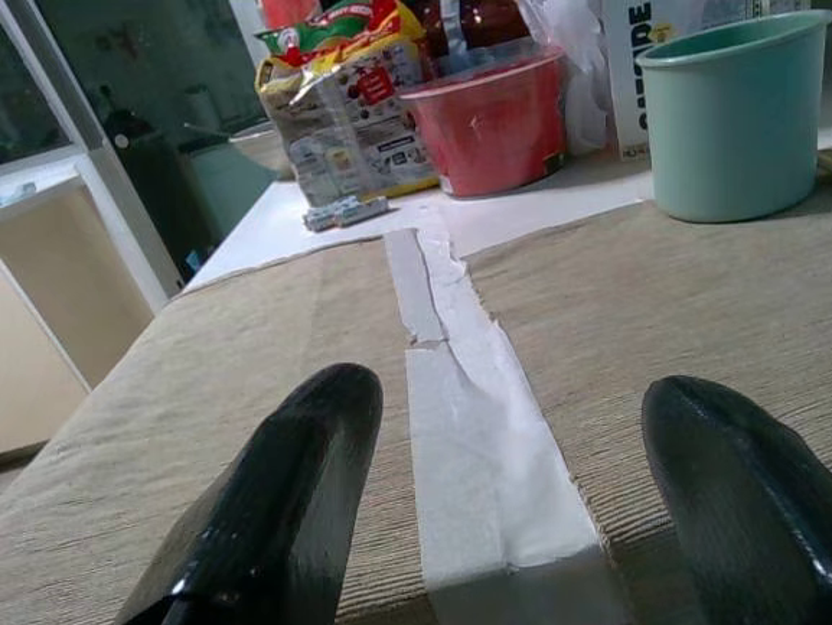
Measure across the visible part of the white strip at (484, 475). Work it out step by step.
Physical size ~ 4.5 cm
Edge pixels: (415, 503), (557, 446)
Apparent size = sqrt((557 - 415)**2 + (503 - 446)**2) = 153 px
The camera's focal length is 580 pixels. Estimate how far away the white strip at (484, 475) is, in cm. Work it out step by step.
Distance = focal length * physical size / apparent size = 580 * 4.5 / 153 = 17.1 cm
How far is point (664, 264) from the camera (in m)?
0.26
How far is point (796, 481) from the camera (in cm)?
6.6
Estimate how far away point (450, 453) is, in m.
0.18
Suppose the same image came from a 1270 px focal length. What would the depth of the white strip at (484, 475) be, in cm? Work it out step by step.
Distance = focal length * physical size / apparent size = 1270 * 4.5 / 153 = 37.4 cm
